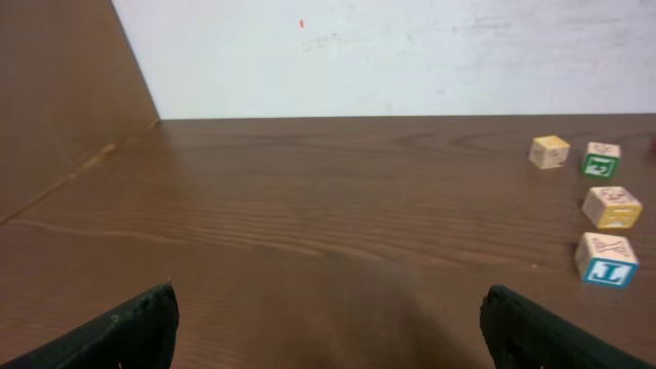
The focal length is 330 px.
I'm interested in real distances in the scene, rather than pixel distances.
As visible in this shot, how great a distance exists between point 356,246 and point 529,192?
21.5 centimetres

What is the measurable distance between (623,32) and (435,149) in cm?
30.2

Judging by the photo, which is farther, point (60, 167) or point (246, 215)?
point (60, 167)

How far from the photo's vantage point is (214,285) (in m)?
0.320

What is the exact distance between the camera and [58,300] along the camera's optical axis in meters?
0.325

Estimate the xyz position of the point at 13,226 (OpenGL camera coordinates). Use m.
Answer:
(-0.428, -0.055, -0.445)

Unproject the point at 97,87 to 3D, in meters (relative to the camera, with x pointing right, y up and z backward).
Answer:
(-0.412, 0.173, -0.584)

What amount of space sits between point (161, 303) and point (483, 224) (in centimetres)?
33.1

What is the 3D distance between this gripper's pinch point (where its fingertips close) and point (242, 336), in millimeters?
210

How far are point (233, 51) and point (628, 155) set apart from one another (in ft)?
2.038

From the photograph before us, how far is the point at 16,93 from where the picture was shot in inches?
18.35

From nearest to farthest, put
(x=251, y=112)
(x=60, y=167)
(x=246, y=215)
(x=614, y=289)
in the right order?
(x=614, y=289)
(x=246, y=215)
(x=60, y=167)
(x=251, y=112)

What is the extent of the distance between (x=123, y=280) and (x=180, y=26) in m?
0.466

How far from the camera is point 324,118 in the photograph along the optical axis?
62.9 centimetres

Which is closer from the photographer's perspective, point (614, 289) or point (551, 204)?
point (614, 289)

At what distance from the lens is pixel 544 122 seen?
0.522 m

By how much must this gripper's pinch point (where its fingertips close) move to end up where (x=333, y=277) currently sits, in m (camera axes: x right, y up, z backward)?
(0.004, -0.053, -0.217)

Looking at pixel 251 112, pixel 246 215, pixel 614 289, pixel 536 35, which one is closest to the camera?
pixel 614 289

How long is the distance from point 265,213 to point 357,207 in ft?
0.362

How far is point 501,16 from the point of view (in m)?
0.480

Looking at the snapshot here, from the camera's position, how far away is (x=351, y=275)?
31.2 centimetres

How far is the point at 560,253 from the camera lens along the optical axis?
304 millimetres

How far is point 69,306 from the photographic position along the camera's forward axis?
31.7 cm

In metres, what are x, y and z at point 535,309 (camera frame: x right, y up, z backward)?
(0.048, -0.029, -0.076)

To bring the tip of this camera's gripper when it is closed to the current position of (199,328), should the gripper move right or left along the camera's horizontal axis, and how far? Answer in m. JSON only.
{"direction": "left", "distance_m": 0.110}

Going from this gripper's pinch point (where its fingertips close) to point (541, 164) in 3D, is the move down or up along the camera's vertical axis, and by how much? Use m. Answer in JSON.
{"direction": "up", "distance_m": 0.059}
